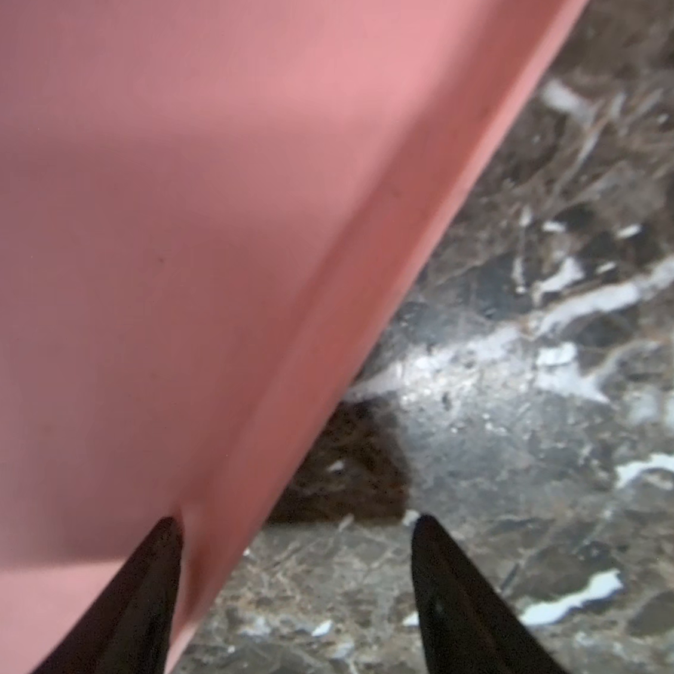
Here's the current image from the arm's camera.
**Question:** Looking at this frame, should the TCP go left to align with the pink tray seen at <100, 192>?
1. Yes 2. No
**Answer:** 1. Yes

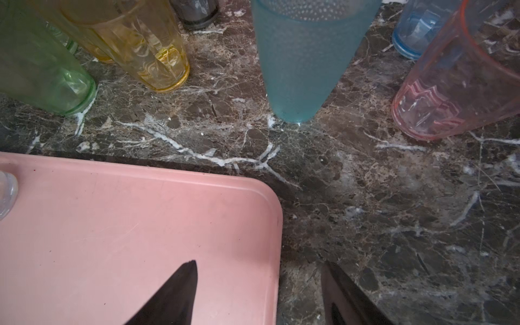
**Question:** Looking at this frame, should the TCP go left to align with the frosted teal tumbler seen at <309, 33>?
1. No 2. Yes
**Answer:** 1. No

